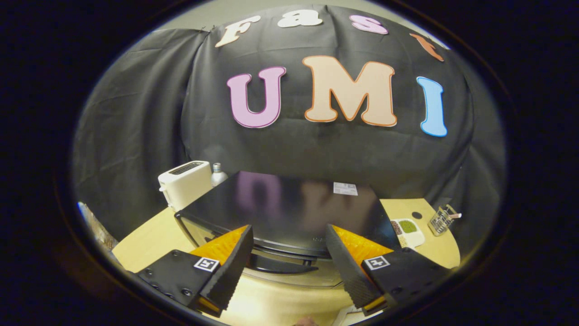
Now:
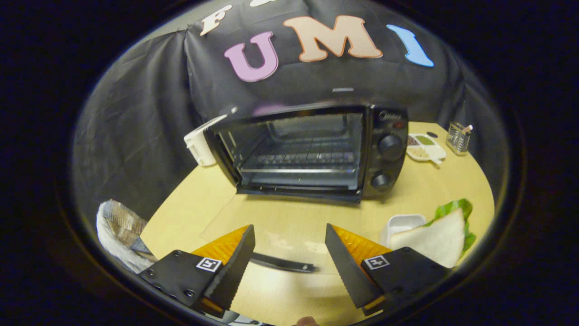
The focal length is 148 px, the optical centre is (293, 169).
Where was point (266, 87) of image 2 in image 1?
[259, 139]
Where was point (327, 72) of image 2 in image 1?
[329, 138]
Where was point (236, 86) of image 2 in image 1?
[228, 126]
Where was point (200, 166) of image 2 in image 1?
[171, 212]
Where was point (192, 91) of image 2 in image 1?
[183, 115]
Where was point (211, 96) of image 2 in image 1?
[199, 128]
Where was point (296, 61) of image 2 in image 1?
[299, 117]
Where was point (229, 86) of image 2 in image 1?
[221, 124]
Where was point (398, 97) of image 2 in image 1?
[395, 174]
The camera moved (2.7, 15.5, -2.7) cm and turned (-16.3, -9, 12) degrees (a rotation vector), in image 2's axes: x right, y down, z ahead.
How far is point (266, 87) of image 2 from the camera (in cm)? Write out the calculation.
Same point in image 1: (259, 139)
Lens distortion: too large to triangulate
Depth by eye ≈ 61.8 cm
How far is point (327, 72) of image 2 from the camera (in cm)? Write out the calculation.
Same point in image 1: (329, 138)
Lens distortion: too large to triangulate
Depth by eye ≈ 48.9 cm
